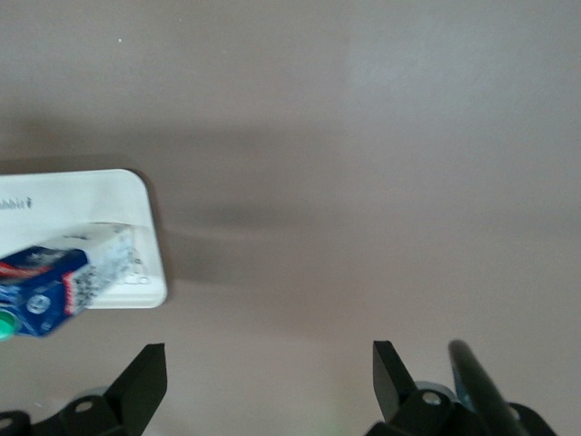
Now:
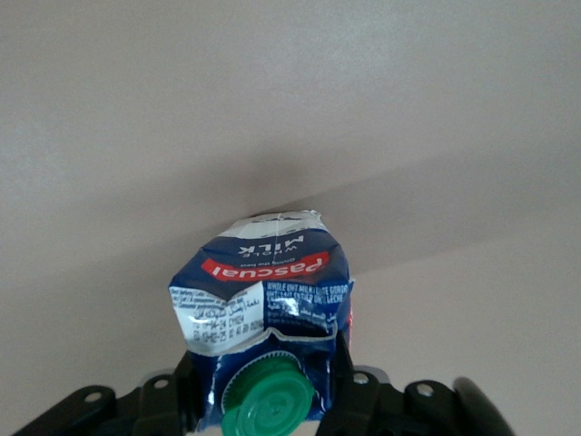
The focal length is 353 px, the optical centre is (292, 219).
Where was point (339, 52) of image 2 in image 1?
[560, 147]
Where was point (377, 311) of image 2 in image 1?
[502, 312]
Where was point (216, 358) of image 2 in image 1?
moved
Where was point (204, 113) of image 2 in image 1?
[457, 156]
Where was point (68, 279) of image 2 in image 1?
[311, 229]
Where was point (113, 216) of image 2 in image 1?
[364, 199]
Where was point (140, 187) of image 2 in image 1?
[392, 187]
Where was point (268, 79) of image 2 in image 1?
[507, 149]
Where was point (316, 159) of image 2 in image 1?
[512, 206]
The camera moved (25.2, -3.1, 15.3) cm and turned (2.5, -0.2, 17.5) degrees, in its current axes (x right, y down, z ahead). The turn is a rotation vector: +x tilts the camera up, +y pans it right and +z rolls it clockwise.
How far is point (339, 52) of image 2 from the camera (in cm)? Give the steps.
Match in image 1: (560, 147)
Lens distortion: small
Corrected for the turn = (560, 147) rotated by (-2.5, 0.2, -17.5) degrees = (527, 86)
Shift in x = 527 - 339 = 188 px
Pixels from centre = 527 - 292 = 235 px
Depth = (focal length * move right - pixels from centre * move ahead) / shift = (353 * 25.2 - 235 * 15.3) / 188 = (8895.6 - 3595.5) / 188 = 5300.1 / 188 = 28.2 cm
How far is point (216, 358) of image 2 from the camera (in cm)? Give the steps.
Match in image 1: it moved, so can't triangulate
Depth by eye ≈ 12.6 cm
